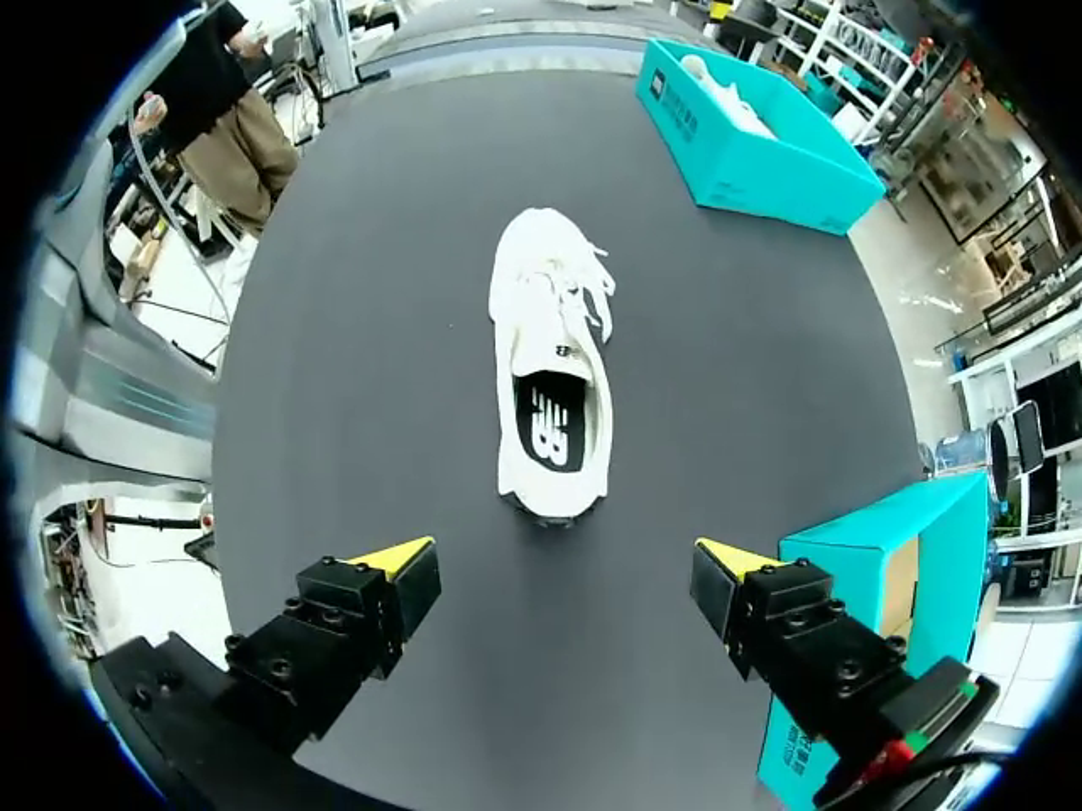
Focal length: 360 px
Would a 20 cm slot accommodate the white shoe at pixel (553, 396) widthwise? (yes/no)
Yes.

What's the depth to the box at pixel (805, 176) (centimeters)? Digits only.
30.4

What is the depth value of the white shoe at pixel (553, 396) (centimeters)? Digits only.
28.5

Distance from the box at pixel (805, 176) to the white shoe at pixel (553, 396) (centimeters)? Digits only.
43.6

